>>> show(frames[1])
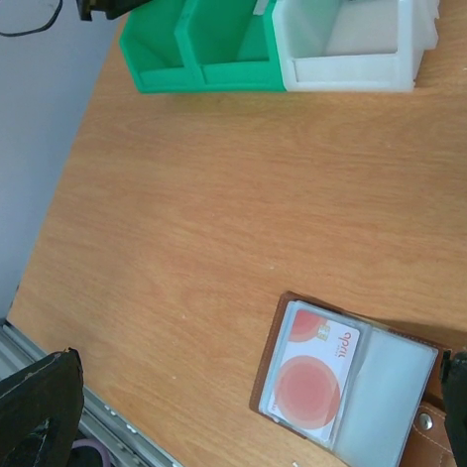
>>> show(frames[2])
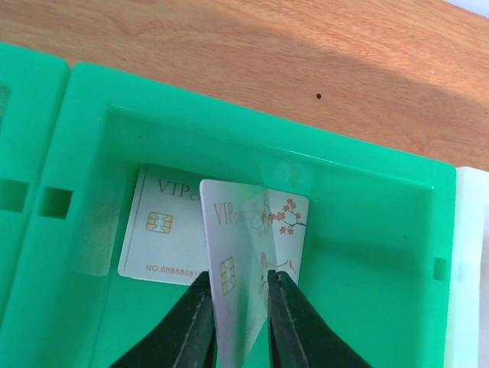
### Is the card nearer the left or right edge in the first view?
right

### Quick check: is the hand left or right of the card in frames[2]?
right

